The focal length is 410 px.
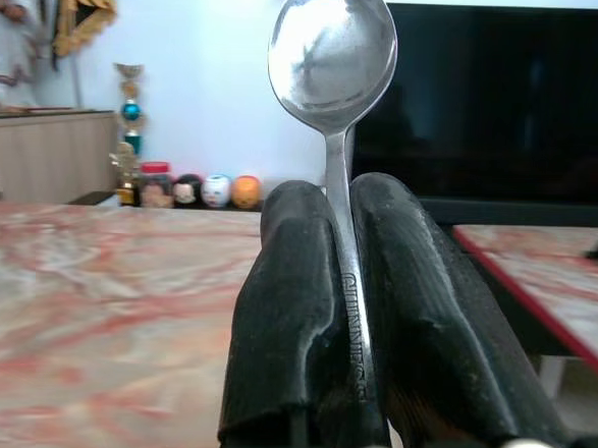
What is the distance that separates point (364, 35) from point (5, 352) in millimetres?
400

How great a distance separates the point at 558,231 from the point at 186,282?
2.398 ft

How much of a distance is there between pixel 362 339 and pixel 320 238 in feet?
0.06

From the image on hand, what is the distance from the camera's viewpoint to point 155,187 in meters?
1.35

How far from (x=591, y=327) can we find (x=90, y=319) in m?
0.52

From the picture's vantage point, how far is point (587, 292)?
516 millimetres

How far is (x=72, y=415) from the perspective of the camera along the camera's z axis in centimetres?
28.8

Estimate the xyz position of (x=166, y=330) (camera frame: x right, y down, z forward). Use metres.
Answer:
(-0.128, 0.103, 0.396)

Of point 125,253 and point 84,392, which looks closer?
point 84,392

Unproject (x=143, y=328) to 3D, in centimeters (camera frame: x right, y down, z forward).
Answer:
(-15.2, 10.2, 39.9)

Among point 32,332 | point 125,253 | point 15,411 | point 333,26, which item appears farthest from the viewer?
point 125,253

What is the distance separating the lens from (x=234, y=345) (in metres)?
0.06

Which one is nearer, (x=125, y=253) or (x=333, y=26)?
(x=333, y=26)

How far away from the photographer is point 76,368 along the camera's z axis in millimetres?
339

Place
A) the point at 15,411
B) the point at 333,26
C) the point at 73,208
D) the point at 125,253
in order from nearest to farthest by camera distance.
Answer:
the point at 333,26 < the point at 15,411 < the point at 125,253 < the point at 73,208

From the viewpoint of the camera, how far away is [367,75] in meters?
0.12

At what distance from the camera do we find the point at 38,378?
1.066 ft

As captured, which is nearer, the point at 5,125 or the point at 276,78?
the point at 276,78

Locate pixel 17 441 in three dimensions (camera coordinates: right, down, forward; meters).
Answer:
(-0.182, 0.140, 0.266)

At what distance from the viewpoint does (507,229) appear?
812 mm

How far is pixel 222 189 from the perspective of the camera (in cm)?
141.5

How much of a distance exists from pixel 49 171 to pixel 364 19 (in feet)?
3.85

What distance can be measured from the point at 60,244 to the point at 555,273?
28.36 inches
